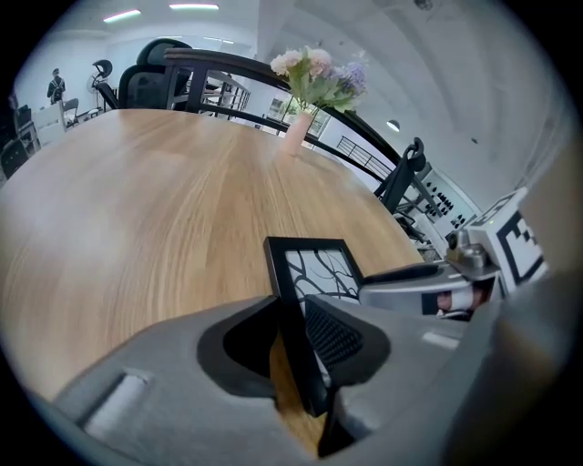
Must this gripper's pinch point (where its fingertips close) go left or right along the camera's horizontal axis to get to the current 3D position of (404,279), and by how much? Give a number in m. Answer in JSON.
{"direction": "right", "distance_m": 0.095}

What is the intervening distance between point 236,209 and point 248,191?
1.69 inches

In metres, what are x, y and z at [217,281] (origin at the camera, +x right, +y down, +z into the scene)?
(-0.058, 0.041, 0.097)

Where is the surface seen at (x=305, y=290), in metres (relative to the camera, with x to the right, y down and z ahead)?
(0.015, 0.059, 0.125)

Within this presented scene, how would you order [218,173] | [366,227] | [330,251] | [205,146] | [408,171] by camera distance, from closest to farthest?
[330,251]
[218,173]
[205,146]
[366,227]
[408,171]

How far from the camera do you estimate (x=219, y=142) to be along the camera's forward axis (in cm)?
25.4

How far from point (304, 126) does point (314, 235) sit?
0.33m

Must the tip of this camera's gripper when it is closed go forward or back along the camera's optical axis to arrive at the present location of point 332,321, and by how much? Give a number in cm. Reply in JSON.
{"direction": "back", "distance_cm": 3.7}

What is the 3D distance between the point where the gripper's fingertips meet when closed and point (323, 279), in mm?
38

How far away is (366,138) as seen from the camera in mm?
663

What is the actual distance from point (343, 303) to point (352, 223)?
205mm

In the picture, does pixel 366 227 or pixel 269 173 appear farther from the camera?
pixel 366 227

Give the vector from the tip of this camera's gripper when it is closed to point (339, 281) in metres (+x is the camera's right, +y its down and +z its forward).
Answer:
(0.044, 0.002, 0.026)

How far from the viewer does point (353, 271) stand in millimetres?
154

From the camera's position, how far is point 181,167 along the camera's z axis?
0.16m

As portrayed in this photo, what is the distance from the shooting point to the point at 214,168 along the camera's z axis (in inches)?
7.37

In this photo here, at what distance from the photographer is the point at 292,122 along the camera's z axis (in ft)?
1.06

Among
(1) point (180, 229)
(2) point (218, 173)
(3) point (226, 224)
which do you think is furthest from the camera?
(2) point (218, 173)

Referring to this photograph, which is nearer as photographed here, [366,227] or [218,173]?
[218,173]

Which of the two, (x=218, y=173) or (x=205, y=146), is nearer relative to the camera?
(x=218, y=173)

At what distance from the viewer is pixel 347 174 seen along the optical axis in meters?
0.55

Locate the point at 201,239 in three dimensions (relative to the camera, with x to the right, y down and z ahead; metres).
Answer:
(-0.081, 0.010, 0.112)

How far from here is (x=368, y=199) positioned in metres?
0.43

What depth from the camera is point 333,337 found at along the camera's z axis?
69 mm

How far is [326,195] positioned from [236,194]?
0.19m

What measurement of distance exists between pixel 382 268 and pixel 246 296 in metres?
0.22

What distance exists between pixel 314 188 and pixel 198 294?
268 mm
